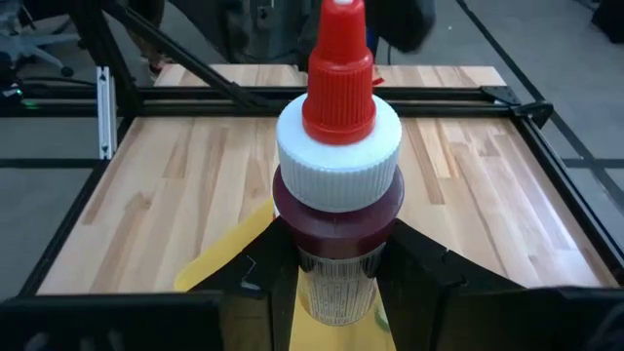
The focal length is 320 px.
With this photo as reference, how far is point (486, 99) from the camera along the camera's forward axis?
0.625m

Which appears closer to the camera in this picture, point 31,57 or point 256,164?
point 256,164

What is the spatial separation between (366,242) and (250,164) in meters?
0.467

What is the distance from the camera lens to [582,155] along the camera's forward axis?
5.669 ft

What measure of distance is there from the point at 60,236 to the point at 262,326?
508 mm

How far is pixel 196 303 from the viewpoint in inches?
1.36

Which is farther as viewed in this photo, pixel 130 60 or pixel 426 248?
pixel 130 60

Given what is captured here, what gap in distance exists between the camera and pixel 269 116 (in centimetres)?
60.7

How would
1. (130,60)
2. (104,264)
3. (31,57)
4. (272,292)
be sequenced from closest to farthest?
(272,292) → (104,264) → (130,60) → (31,57)

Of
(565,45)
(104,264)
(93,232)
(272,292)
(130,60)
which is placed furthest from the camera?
(565,45)

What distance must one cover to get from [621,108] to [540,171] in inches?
88.24

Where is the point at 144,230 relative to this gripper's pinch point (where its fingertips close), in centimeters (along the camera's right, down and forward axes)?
(-24.1, 6.1, 33.2)

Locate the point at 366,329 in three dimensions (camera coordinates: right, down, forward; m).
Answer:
(0.064, 0.177, 0.360)

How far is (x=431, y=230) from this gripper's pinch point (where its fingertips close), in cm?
37.7

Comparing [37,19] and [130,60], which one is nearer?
[130,60]

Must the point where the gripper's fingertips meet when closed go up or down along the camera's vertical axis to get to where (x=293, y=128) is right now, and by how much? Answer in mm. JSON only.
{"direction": "up", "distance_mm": 28}

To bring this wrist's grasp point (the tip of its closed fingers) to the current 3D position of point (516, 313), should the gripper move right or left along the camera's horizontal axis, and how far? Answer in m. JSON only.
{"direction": "right", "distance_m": 0.019}

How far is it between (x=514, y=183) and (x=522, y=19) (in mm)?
3237

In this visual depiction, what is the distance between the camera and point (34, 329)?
35 millimetres

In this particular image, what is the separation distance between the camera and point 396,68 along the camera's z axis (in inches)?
28.22

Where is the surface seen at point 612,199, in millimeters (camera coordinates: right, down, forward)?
(1472, 124, 1527)

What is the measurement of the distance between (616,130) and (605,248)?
2.075 m

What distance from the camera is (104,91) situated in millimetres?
530

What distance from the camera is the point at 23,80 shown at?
622 millimetres

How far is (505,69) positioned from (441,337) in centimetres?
278.5

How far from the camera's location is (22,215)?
1.454 m

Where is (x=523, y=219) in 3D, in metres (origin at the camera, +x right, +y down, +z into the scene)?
(0.310, 0.067, 0.457)
